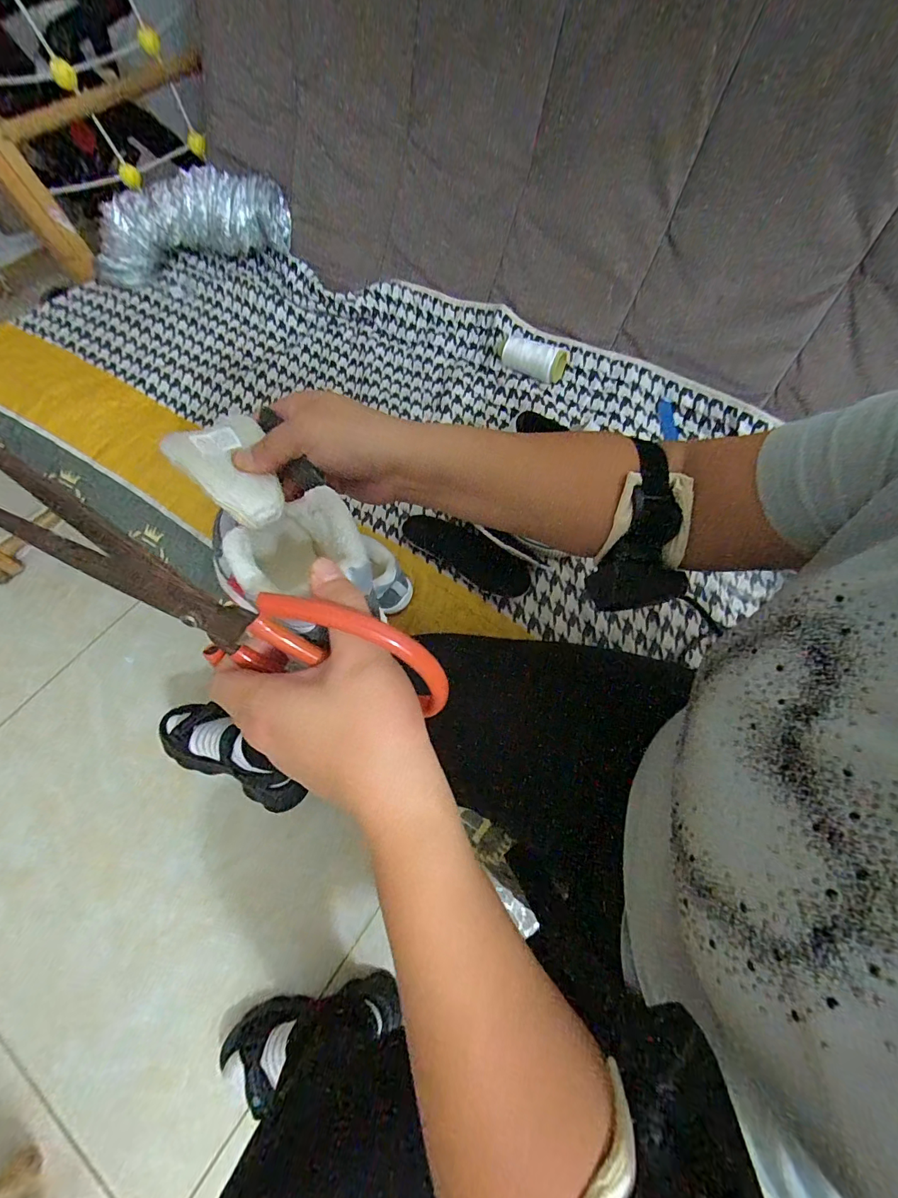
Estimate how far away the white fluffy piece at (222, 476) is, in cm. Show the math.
Endpoints: (219, 418), (255, 529)
Real size ≈ 7.1 cm
Size in the image = √((255 − 219)² + (529 − 418)²) = 117 px
Focal length ≈ 440 px
Distance = focal length × real size ÷ size in the image = 440 × 7.1 ÷ 117 = 26.7 cm
